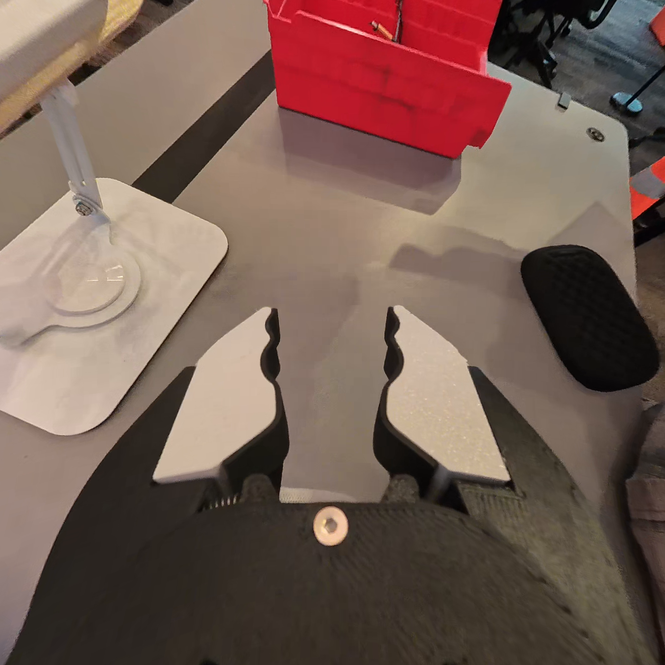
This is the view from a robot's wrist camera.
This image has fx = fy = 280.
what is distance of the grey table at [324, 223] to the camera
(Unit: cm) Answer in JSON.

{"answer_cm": 32.9}

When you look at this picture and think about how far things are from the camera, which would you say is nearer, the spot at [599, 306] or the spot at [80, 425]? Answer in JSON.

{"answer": "spot at [80, 425]"}

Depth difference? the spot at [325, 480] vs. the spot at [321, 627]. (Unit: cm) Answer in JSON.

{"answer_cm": 19.7}

